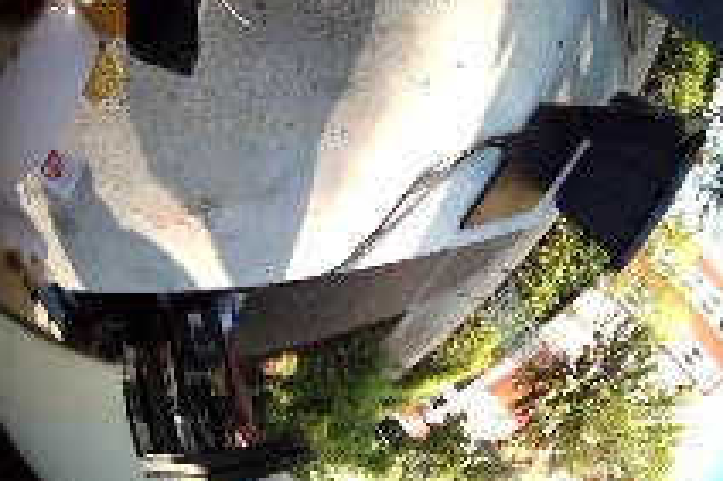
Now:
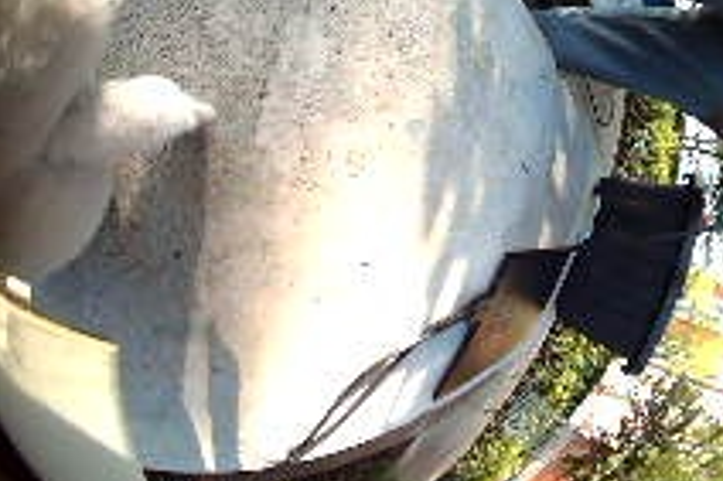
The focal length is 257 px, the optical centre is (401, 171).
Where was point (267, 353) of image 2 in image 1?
[383, 122]
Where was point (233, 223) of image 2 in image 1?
[396, 9]
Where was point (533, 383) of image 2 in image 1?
[516, 285]
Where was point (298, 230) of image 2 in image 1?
[428, 26]
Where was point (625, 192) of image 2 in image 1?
[638, 105]
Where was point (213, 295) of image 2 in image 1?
[368, 60]
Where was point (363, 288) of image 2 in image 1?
[451, 86]
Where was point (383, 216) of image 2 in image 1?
[473, 36]
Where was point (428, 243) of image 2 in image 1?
[493, 71]
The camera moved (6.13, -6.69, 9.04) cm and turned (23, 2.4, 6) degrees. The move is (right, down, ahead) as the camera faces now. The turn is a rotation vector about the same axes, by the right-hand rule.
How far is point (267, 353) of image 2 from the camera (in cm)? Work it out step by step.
In image 1: (383, 122)
Lens distortion: too large to triangulate
Depth by eye ≈ 13.2 cm
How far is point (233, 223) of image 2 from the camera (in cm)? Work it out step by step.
In image 1: (396, 9)
Lens distortion: too large to triangulate
Depth by eye ≈ 11.0 cm
